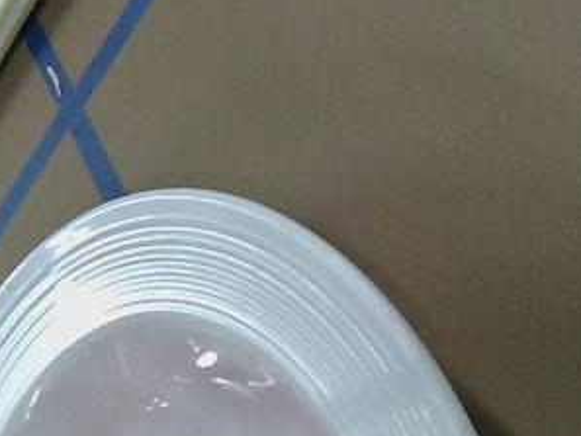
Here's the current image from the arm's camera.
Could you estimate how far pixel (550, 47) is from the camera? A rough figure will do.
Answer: About 0.19 metres
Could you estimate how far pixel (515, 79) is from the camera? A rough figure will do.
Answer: About 0.20 metres
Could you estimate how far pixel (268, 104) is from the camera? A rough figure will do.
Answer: About 0.25 metres
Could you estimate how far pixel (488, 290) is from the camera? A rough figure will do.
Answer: About 0.19 metres
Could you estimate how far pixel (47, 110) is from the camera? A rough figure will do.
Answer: About 0.33 metres
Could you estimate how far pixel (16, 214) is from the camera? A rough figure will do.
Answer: About 0.34 metres
